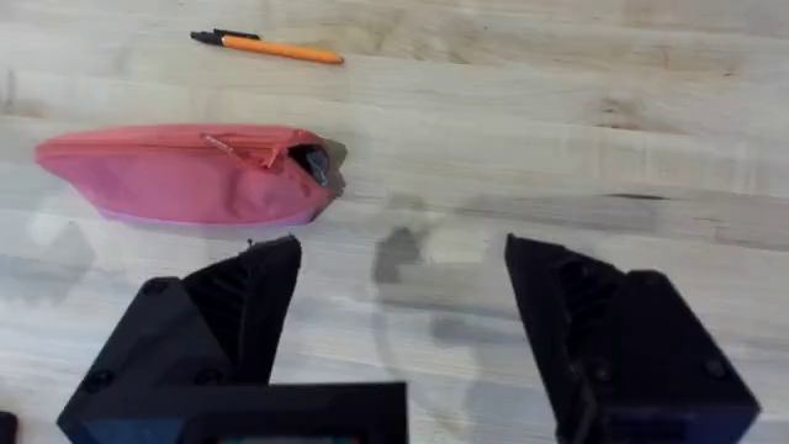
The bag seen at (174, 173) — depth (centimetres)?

34.8 centimetres

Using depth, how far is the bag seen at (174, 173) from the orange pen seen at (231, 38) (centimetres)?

15.1 centimetres

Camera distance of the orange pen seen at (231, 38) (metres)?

0.419 metres

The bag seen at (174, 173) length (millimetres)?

220 millimetres

